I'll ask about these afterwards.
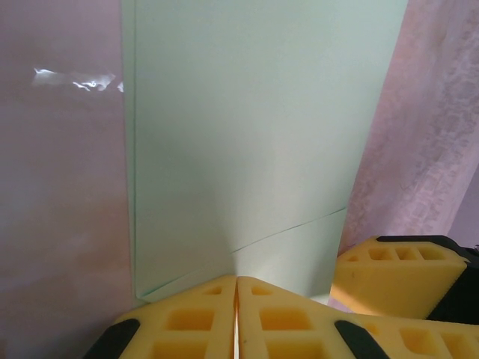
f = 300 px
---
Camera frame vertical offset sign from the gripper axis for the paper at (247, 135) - Up.
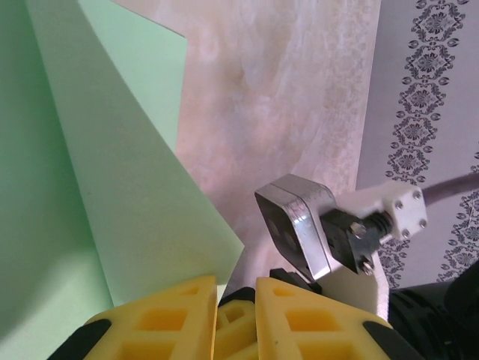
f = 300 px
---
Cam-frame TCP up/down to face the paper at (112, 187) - Up.
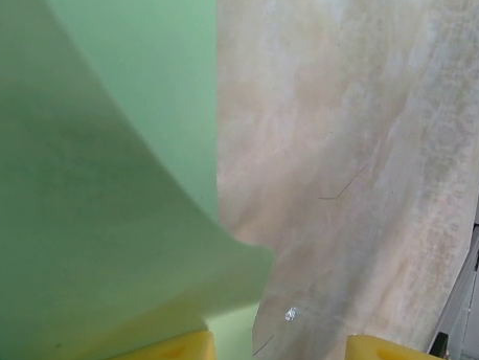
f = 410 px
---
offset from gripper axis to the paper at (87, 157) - Left by 3.2 cm, then up by 4.9 cm.
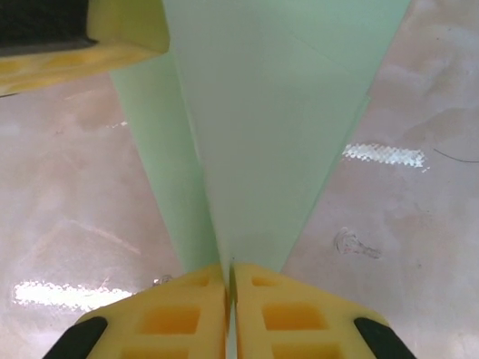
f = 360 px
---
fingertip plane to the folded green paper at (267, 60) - 3.2 cm.
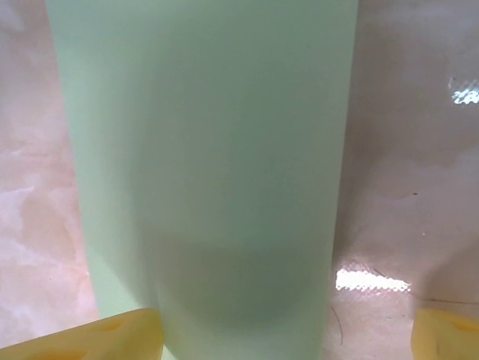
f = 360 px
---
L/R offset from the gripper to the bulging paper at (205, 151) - Left by 1.9 cm.
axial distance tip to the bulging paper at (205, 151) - 0.8 cm.
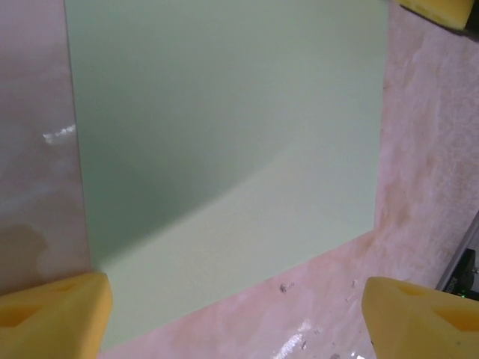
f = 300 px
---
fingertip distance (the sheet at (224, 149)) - 5.4 cm.
